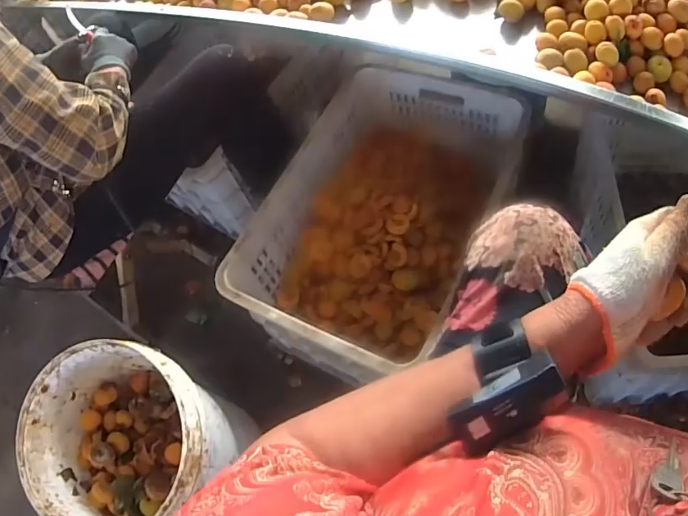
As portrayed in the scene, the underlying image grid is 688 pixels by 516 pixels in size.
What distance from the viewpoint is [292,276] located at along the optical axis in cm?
92.4

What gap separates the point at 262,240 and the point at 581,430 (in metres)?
0.636

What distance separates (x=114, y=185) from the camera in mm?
695

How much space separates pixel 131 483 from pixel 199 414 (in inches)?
8.39

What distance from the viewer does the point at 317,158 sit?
2.917ft

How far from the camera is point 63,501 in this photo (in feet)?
2.048

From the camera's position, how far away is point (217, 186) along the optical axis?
0.972m

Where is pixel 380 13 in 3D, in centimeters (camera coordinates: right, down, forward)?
(8.6, -46.9, 89.4)

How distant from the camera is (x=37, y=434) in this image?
2.133 ft

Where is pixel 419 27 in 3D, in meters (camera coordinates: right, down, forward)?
(0.149, -0.412, 0.839)

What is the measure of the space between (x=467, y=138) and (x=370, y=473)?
78.5 cm

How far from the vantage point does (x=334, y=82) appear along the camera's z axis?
111.6 cm

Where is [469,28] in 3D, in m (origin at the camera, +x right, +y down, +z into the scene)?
(0.254, -0.424, 0.864)

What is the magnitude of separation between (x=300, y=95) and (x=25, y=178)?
24.47 inches

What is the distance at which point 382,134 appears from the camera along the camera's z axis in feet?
3.435

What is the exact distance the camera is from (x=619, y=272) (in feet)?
0.912

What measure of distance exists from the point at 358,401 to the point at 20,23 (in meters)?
1.727

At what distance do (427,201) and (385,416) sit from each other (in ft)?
2.399
